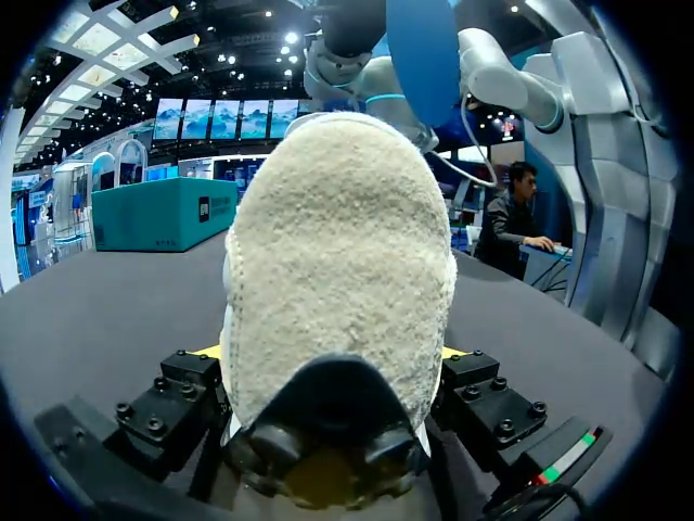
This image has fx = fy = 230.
> What distance is the spot at x=279, y=90 from the camera at?
4131 millimeters
> Determine whether the spot at x=195, y=101 is positioned farther from the camera than the spot at x=211, y=325.
yep
> Along the optical axis, what's the offset from the spot at x=322, y=206 to the spot at x=179, y=333?
93 millimeters
> Check whether the distance from the camera to the spot at x=514, y=165 is below 2000 millimeters.
yep
> Roughly how far is the spot at x=322, y=206 from the spot at x=179, y=333 in the actual scene?
174 millimeters
